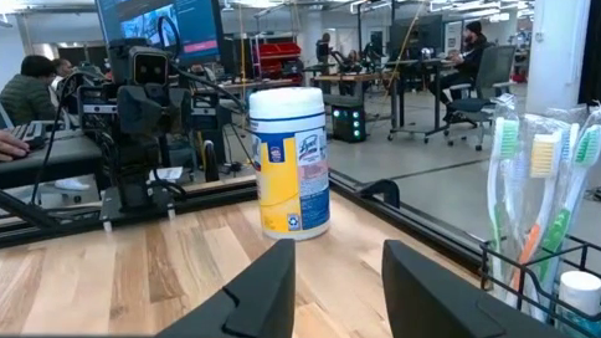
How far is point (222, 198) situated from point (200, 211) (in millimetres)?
49

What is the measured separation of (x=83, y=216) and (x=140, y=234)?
11.8cm

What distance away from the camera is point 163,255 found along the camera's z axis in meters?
0.567

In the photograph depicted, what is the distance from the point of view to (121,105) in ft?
1.693

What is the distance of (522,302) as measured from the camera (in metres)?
0.296

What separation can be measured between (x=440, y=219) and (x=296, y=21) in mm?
3835

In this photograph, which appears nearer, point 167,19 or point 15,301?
point 15,301

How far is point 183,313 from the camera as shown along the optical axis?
42.6cm

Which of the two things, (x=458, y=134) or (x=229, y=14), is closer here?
(x=458, y=134)

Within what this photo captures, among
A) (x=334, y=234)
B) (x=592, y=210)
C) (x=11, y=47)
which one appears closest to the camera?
(x=334, y=234)

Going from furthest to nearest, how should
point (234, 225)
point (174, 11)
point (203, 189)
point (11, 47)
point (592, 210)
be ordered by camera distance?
1. point (11, 47)
2. point (592, 210)
3. point (174, 11)
4. point (203, 189)
5. point (234, 225)

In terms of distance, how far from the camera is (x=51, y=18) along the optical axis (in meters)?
4.968

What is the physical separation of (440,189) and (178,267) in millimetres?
3009

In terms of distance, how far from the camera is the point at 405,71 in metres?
4.959

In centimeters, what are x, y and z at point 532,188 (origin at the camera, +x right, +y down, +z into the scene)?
(16.7, 1.4, 28.8)

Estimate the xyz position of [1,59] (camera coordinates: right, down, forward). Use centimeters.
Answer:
(-363.5, -133.5, 492.4)

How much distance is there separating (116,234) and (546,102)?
5913mm

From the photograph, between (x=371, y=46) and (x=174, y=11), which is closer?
(x=174, y=11)

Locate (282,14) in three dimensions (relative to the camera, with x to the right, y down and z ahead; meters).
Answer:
(-0.246, -2.105, 5.589)

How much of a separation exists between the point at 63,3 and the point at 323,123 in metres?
5.599

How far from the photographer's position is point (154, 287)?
48.5cm

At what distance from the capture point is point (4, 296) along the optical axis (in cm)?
48.4

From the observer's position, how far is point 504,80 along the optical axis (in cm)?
436.4
